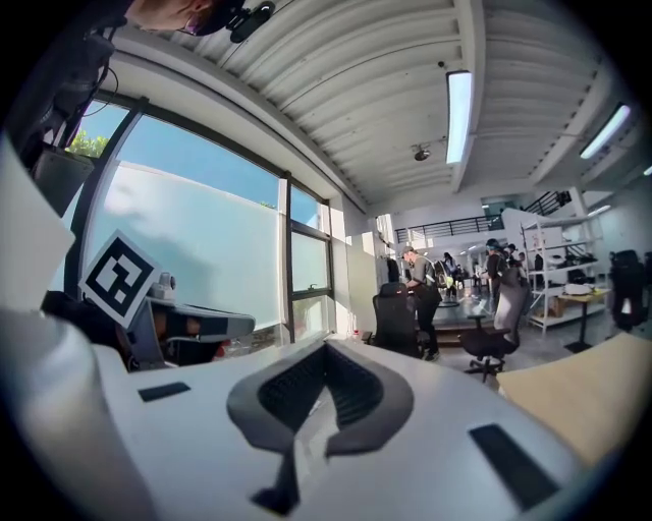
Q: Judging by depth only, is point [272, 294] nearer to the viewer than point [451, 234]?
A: Yes.
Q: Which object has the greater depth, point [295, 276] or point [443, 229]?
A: point [443, 229]
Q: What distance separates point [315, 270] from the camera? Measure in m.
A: 2.08
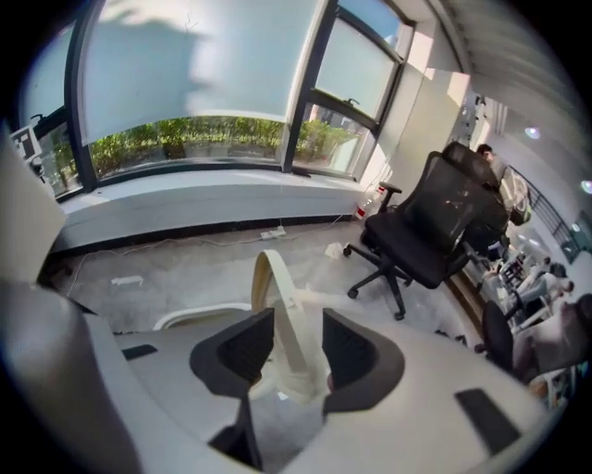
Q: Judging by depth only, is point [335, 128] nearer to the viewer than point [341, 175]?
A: Yes.
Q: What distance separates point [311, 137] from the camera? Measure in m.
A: 1.08
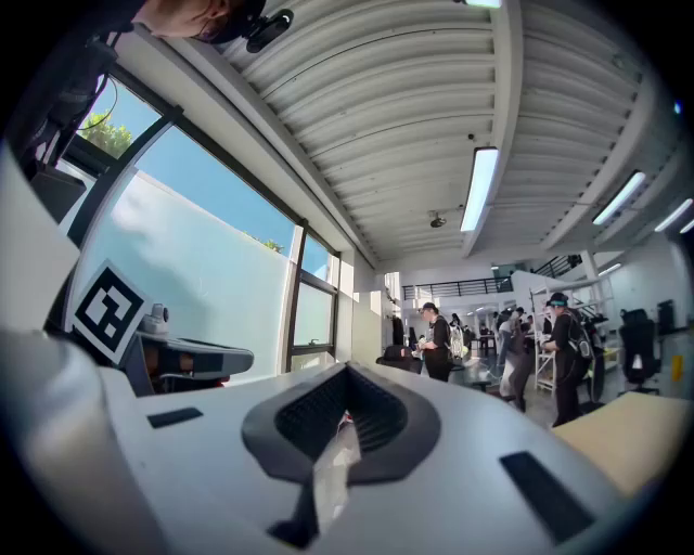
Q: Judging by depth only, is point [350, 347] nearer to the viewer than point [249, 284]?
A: No.
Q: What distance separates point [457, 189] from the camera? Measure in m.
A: 1.57
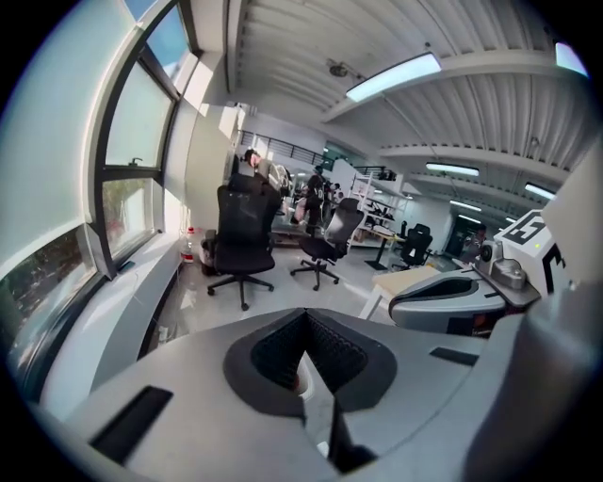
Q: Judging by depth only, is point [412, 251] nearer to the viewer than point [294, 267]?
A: No.
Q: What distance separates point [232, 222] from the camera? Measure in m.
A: 1.29
